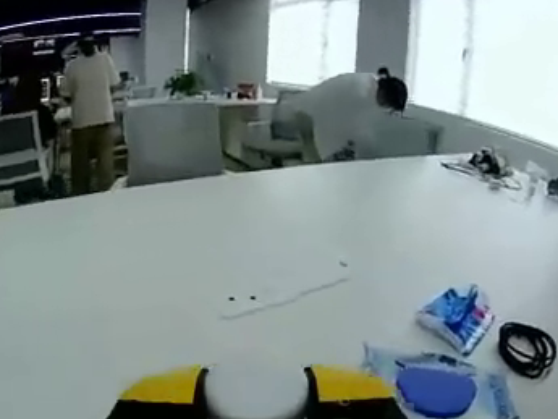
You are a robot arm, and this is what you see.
the spot at pixel column 507, row 309 z-depth - 0.512 m
viewer distance to the spot at pixel column 398, row 75 - 2.805 m
camera-to-spot at pixel column 86, row 204 distance - 0.814 m
which farther the spot at pixel column 224, row 261 or the spot at pixel column 405, row 76 - the spot at pixel column 405, row 76
